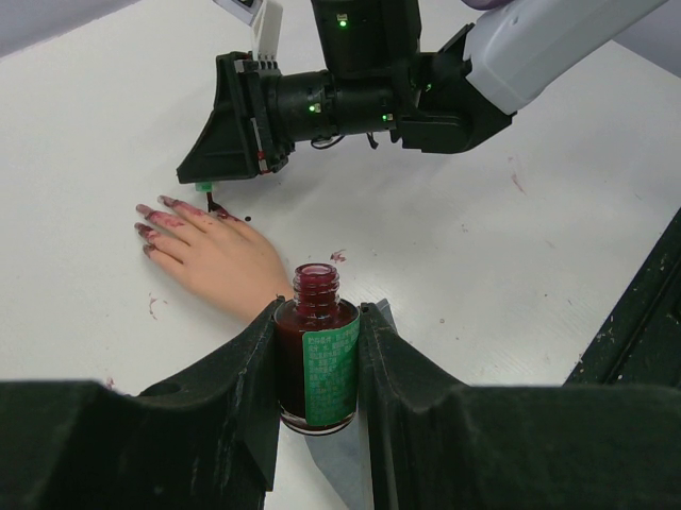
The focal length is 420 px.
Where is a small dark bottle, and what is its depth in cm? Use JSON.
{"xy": [317, 324], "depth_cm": 11.2}
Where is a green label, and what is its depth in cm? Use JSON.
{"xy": [330, 351], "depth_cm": 11.1}
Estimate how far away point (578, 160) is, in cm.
50.0
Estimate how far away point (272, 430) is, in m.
0.107
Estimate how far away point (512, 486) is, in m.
0.029
